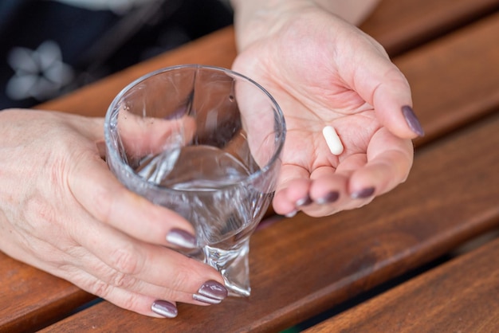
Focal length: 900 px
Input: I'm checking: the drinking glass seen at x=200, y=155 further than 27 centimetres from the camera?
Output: Yes.
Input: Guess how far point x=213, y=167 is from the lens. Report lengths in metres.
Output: 0.431
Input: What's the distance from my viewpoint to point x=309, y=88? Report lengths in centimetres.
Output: 42.5
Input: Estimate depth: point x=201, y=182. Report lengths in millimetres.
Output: 432
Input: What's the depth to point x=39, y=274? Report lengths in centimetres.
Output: 41.2
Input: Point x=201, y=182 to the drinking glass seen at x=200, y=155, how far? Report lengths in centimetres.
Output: 1.3
